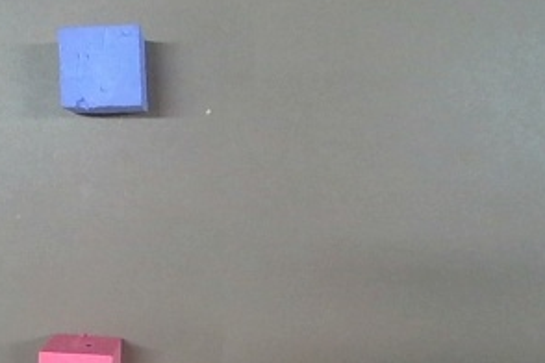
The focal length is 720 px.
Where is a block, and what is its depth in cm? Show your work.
Pixel: (102, 58)
Opposite edges: (101, 27), (105, 114)
Apparent span = √((105 − 101)² + (114 − 27)²) = 87 px
True span ≈ 6.3 cm
Distance from the camera = focal length × true span / apparent span = 720 × 6.3 / 87 = 52.1 cm
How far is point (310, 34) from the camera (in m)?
0.585
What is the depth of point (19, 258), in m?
0.621
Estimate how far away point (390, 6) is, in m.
0.580
